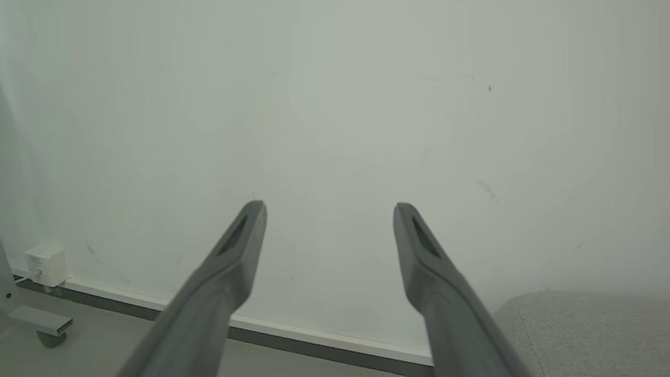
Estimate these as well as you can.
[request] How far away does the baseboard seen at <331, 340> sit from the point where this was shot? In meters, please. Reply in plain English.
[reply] The baseboard seen at <331, 340> has a depth from the camera of 0.703m.
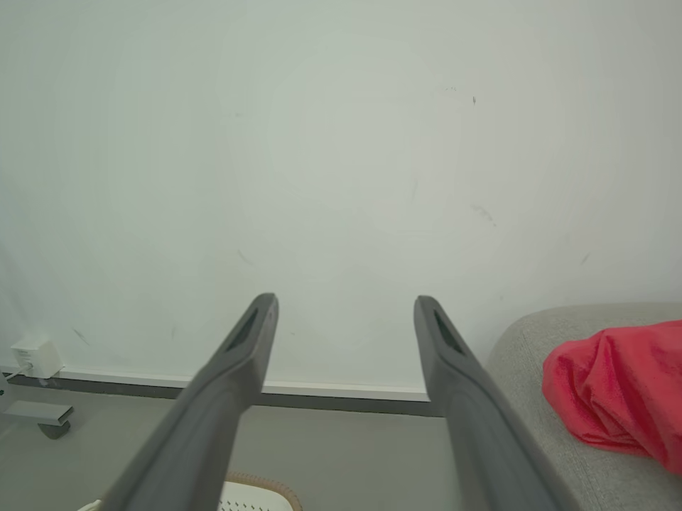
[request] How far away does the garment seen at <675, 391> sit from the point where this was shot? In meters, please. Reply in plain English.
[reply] The garment seen at <675, 391> has a depth from the camera of 0.218m.
